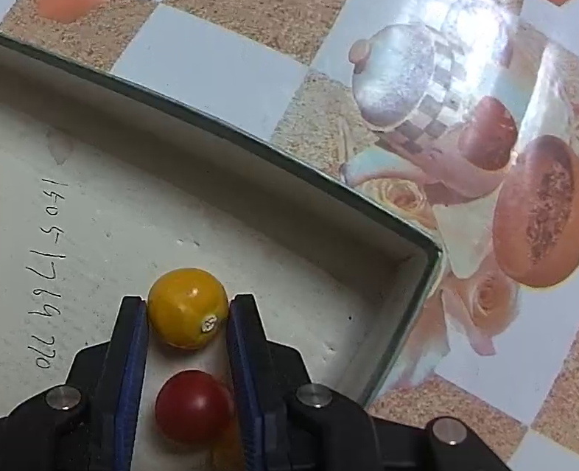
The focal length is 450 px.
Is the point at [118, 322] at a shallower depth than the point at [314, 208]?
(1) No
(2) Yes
(2) Yes

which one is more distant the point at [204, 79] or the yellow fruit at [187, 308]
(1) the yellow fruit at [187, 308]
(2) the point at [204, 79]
(2) the point at [204, 79]

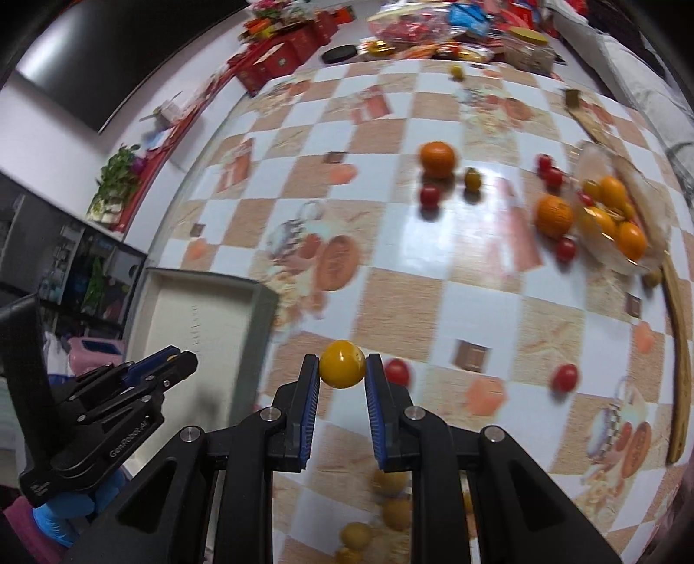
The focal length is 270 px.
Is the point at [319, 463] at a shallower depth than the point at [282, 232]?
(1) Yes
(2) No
(1) Yes

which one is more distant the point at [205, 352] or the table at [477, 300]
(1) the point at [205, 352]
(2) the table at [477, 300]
(1) the point at [205, 352]

